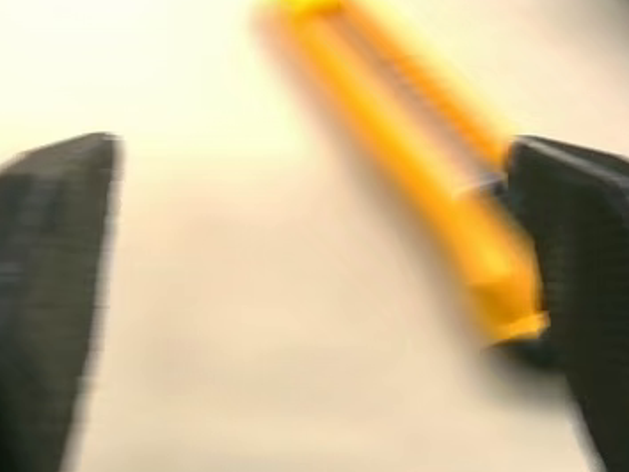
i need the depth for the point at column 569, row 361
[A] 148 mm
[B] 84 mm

[B] 84 mm

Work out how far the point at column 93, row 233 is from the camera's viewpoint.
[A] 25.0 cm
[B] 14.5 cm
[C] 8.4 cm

[C] 8.4 cm

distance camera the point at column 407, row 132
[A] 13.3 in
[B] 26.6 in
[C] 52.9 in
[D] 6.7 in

[D] 6.7 in

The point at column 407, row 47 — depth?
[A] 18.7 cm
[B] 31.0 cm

[A] 18.7 cm

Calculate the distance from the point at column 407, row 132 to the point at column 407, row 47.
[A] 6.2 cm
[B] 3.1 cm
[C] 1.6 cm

[B] 3.1 cm

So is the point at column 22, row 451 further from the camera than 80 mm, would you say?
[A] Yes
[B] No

[B] No

